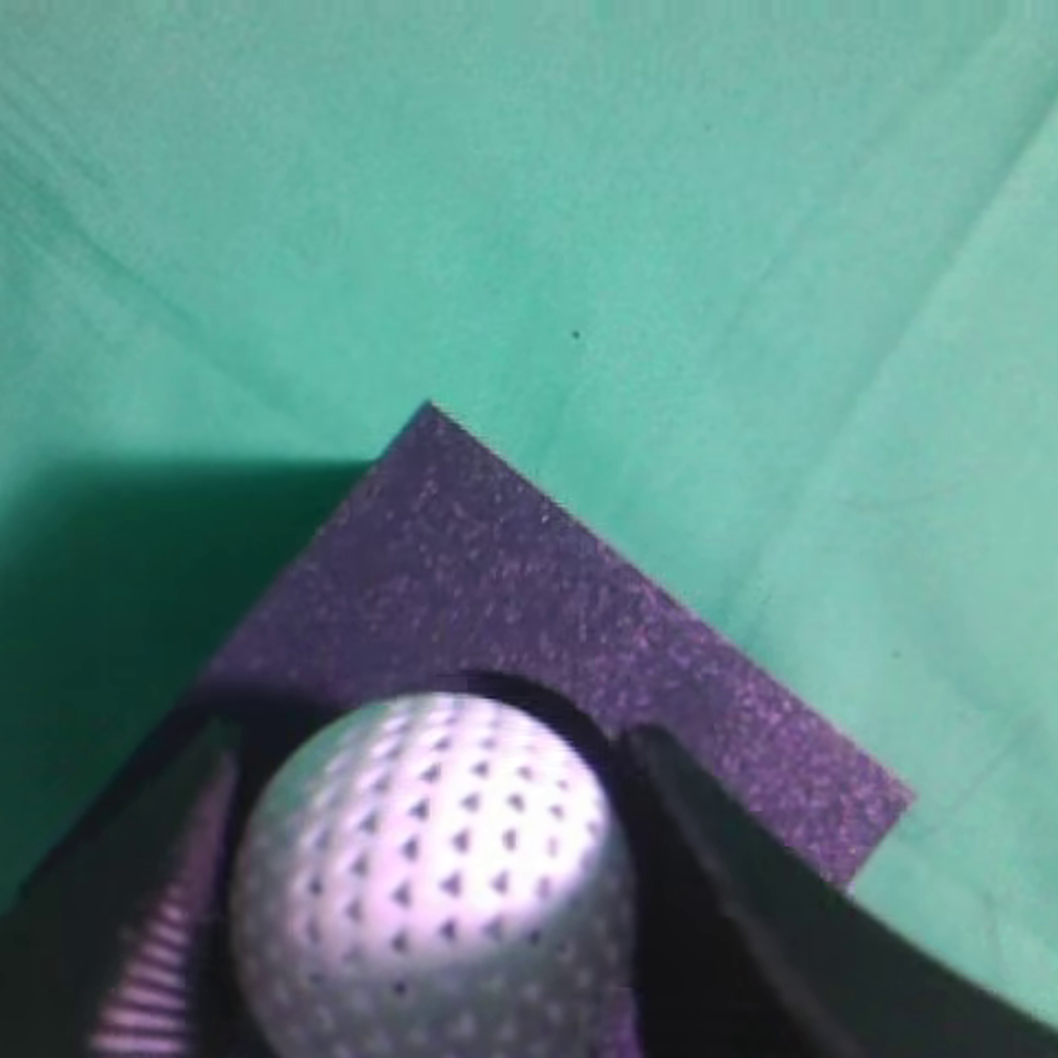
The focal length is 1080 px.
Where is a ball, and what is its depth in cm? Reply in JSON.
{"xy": [433, 873], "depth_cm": 8.8}
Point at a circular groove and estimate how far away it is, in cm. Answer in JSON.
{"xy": [534, 691], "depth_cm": 13.9}
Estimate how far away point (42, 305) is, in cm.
23.3
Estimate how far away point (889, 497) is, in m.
0.227
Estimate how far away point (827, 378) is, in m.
0.229
